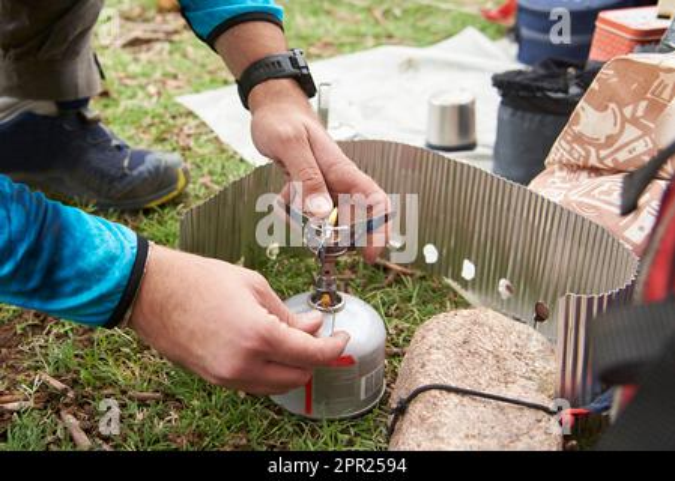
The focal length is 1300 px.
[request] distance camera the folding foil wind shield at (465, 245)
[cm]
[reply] 138.2 centimeters
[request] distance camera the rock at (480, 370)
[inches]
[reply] 45.1 inches
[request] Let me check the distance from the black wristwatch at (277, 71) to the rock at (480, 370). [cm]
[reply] 38.1 centimeters
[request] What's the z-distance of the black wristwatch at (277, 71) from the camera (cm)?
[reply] 131.4 centimeters
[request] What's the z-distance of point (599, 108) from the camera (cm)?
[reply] 135.9 centimeters
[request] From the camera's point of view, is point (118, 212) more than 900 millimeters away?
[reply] Yep
